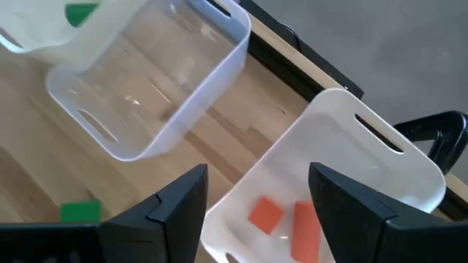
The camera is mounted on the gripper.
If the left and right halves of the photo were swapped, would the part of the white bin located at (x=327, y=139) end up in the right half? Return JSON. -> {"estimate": "no"}
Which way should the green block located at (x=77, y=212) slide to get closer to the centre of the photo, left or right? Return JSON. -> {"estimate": "right"}
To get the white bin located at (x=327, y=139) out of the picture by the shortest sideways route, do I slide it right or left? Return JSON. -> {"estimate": "right"}
